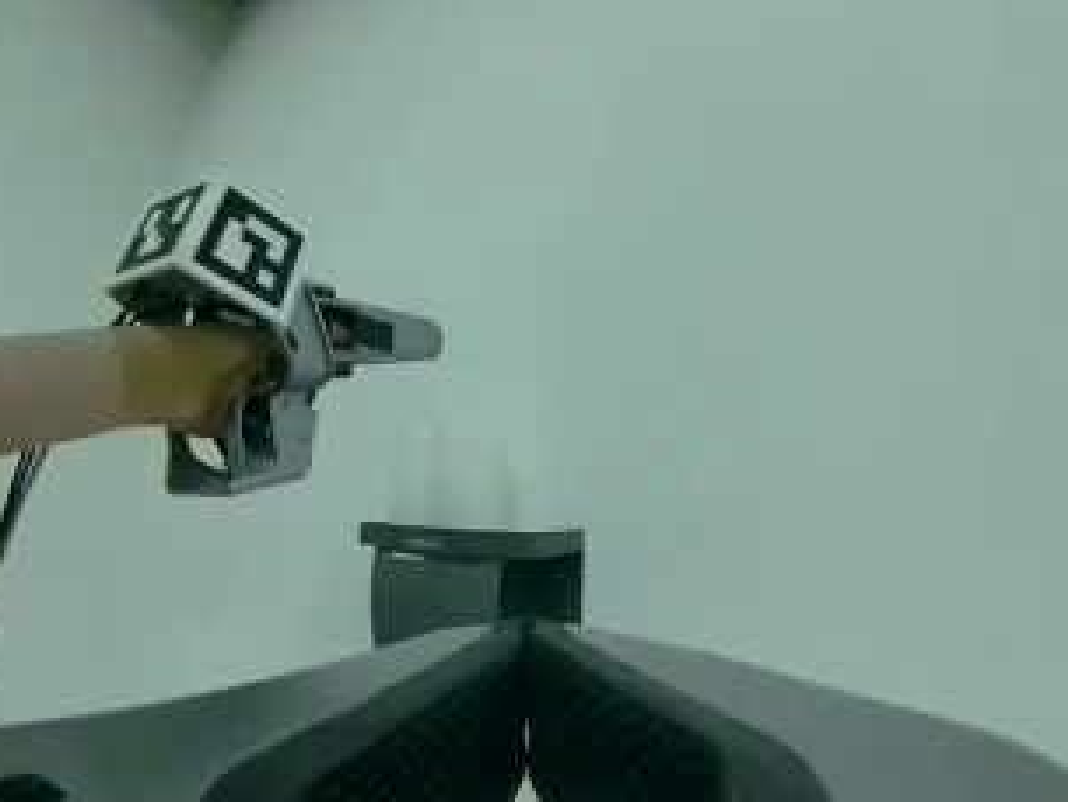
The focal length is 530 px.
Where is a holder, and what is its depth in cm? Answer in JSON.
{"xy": [463, 572], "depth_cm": 37.4}
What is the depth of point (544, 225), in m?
0.54
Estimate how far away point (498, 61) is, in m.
0.65
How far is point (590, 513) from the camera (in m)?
0.44
